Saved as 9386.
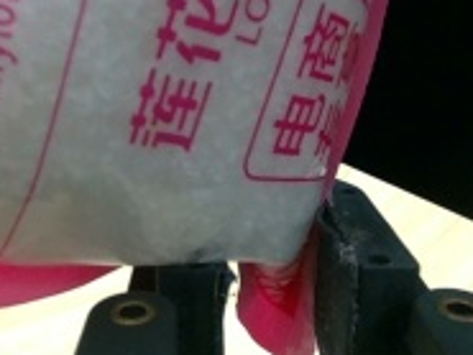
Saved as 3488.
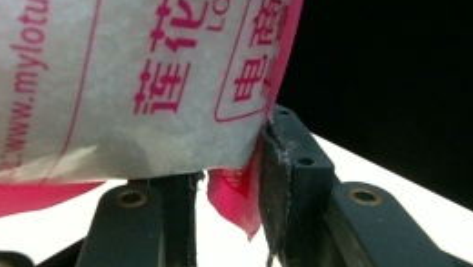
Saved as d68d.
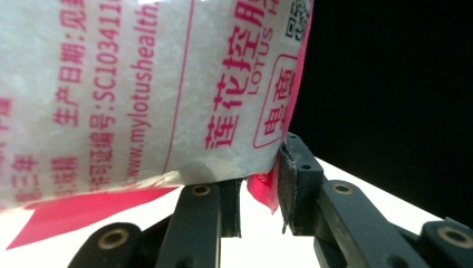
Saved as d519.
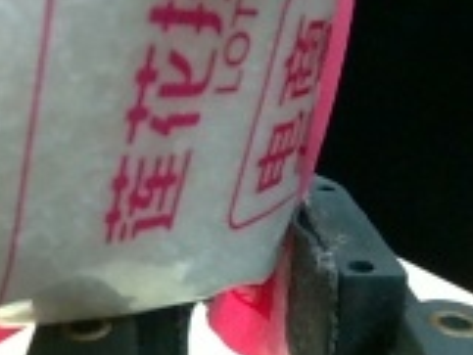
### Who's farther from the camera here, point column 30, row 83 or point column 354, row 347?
point column 354, row 347

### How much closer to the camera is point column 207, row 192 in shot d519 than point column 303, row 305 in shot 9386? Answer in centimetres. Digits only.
2.2

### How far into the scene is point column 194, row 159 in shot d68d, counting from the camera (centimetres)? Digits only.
6.9

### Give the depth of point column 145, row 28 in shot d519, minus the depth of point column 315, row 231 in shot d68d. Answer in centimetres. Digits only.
-2.1

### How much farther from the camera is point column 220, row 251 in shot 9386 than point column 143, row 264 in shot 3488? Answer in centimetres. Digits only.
2.2

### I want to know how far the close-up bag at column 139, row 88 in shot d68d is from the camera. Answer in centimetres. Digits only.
5.2

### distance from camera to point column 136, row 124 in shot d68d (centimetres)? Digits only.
5.6

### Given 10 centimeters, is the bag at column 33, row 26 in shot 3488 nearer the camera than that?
yes

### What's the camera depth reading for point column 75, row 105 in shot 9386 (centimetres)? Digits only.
5.8

